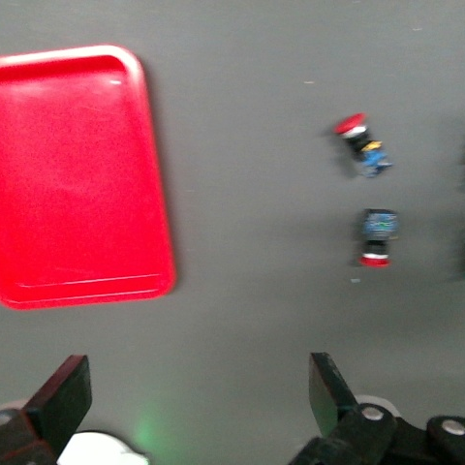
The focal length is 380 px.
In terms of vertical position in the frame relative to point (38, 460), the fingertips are further up.
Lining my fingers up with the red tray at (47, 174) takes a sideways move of 23.1 cm left.
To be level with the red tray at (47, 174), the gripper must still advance 35.6 cm.
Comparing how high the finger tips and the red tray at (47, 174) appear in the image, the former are lower.
